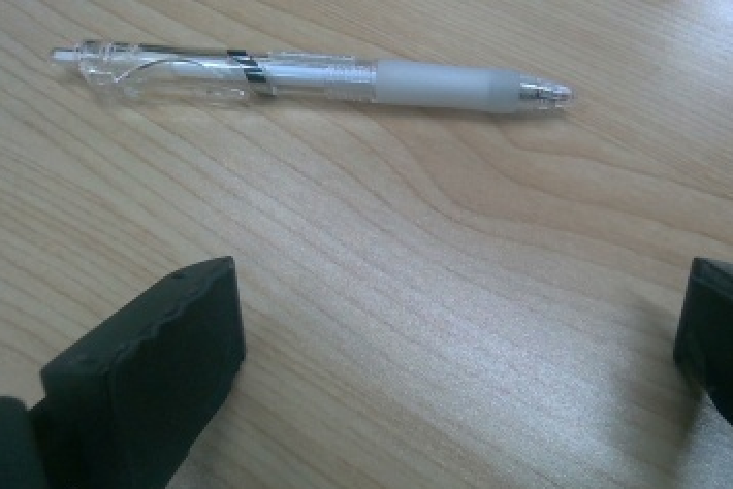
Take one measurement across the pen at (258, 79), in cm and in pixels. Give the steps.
Real size ~ 14.5 cm
Edges: (68, 68), (573, 98)
Size in pixels = sqrt((573 - 68)**2 + (98 - 68)**2) = 506 px
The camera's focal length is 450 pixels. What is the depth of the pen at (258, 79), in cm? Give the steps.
Distance = focal length * real size / size in pixels = 450 * 14.5 / 506 = 12.9 cm
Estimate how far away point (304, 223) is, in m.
0.112
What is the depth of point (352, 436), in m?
0.090
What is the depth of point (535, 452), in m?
0.089
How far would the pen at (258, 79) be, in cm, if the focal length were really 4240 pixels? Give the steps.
Distance = focal length * real size / size in pixels = 4240 * 14.5 / 506 = 121.5 cm
